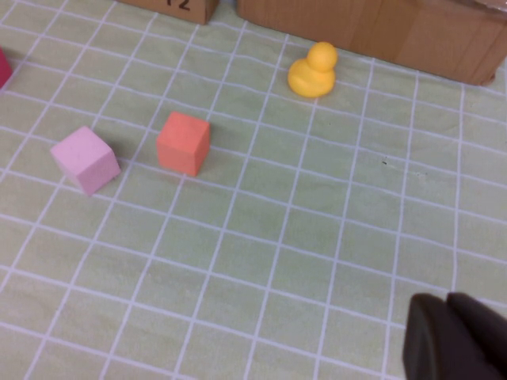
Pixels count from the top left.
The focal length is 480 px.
Q: which way does the wider taped box at 449,39 need to move to get to the yellow duck? left or right?
A: left
Q: Compared with 0.1 m, is the yellow duck wider? (yes/no)
A: no
Q: To bring the orange cube at 184,138 over to the wider taped box at 449,39, does the robot need to move it down or up in the image?
A: up
Q: From the viewpoint of the camera, is the wider taped box at 449,39 to the right or left of the orange cube at 184,138?
A: right
